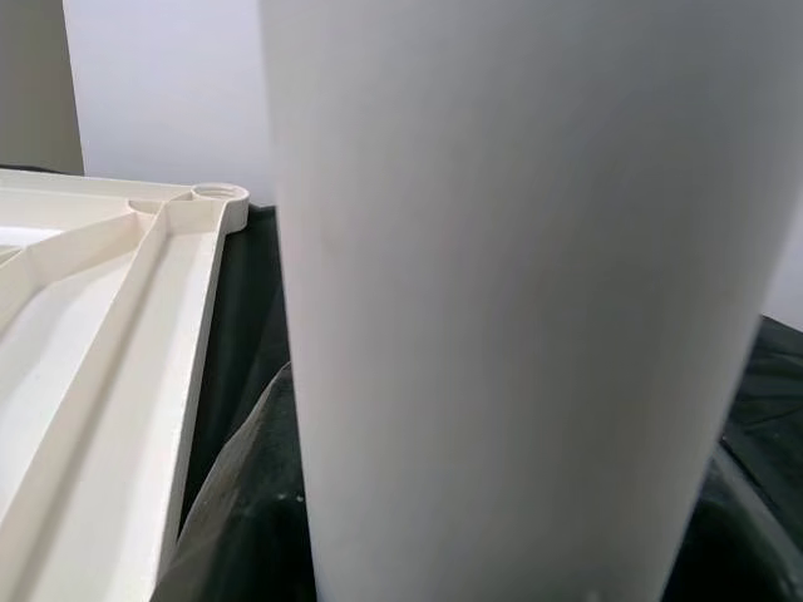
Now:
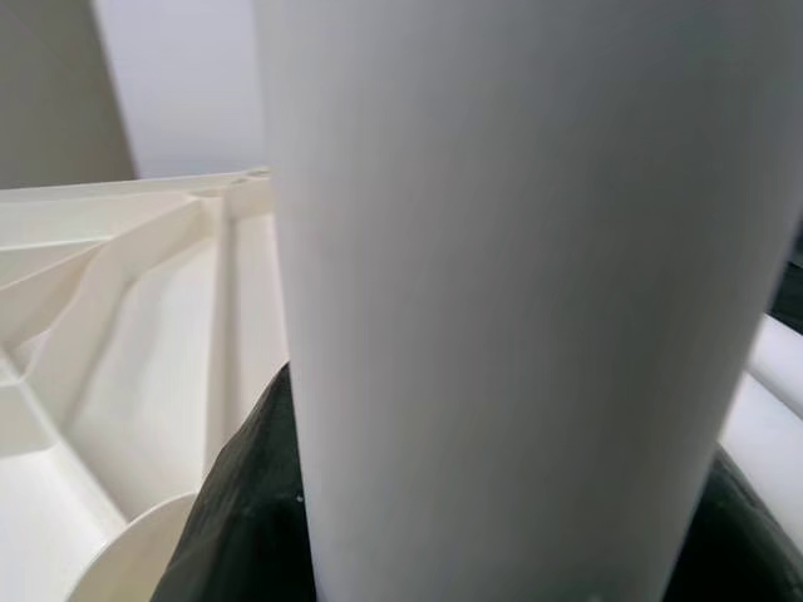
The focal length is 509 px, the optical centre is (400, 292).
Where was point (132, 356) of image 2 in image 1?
[29, 366]
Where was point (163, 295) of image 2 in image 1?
[70, 302]
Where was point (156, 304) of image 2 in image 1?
[61, 311]
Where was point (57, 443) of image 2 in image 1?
out of view
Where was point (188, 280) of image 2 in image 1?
[98, 289]
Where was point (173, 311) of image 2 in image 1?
[77, 322]
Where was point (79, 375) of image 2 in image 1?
out of view
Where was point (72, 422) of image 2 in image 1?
out of view
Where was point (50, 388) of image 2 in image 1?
out of view
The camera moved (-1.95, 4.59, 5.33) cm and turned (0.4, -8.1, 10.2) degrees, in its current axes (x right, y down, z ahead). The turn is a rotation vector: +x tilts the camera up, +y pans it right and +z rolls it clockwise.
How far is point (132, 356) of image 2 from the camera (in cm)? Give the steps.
In image 1: (29, 366)
Lens distortion: small
Corrected for the turn = (29, 366) rotated by (-0.4, 8.1, -10.2) degrees = (146, 417)
Disparity in y = 417 - 356 = 61 px
Pixels from centre = 417 - 292 = 125 px
Depth = (focal length × move down - pixels from centre × move ahead) / disparity = (509 × 4.59 - 125 × 5.33) / 61 = (2336.31 - 666.25) / 61 = 1670.06 / 61 = 27.4 cm
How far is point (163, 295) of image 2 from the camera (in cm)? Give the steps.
In image 1: (70, 302)
Lens distortion: small
Corrected for the turn = (70, 302) rotated by (-0.4, 8.1, -10.2) degrees = (170, 353)
Disparity in y = 353 - 295 = 58 px
Pixels from centre = 353 - 292 = 61 px
Depth = (focal length × move down - pixels from centre × move ahead) / disparity = (509 × 4.59 - 61 × 5.33) / 58 = (2336.31 - 325.13) / 58 = 2011.18 / 58 = 34.7 cm
